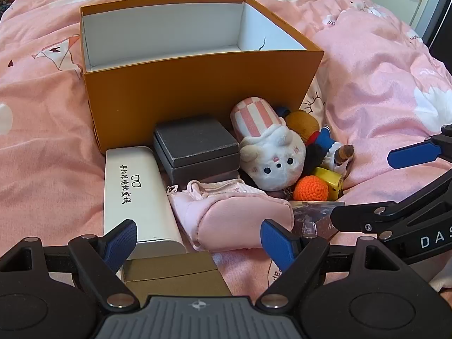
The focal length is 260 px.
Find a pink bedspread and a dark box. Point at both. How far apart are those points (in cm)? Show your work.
Pink bedspread: pixel (11, 162), depth ≈ 16.8 cm
Dark box: pixel (194, 148), depth ≈ 21.6 cm
Difference in the image plane ≈ 14.6 cm
Depth difference = 21.6 - 16.8 = 4.8 cm
Total distance = sqrt(difference in the image plane^2 + depth difference^2) = sqrt(14.6^2 + 4.8^2) = 15.4 cm
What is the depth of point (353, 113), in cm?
28.0
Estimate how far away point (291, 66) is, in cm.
24.2
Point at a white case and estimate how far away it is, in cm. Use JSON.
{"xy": [133, 187], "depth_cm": 20.4}
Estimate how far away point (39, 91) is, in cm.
24.7
